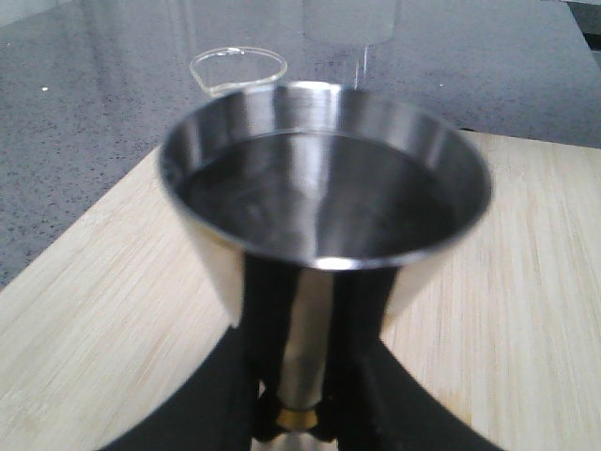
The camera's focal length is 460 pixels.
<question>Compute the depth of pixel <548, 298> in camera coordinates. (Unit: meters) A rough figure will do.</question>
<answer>about 0.20 m</answer>
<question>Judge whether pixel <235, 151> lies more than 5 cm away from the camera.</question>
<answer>yes</answer>
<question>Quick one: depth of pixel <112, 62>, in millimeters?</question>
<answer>about 450 mm</answer>
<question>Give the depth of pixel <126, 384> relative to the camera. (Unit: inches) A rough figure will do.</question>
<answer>about 7 in</answer>
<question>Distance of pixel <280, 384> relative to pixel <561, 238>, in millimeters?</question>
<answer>about 198 mm</answer>
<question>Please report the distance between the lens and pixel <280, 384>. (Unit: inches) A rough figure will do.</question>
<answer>about 3 in</answer>
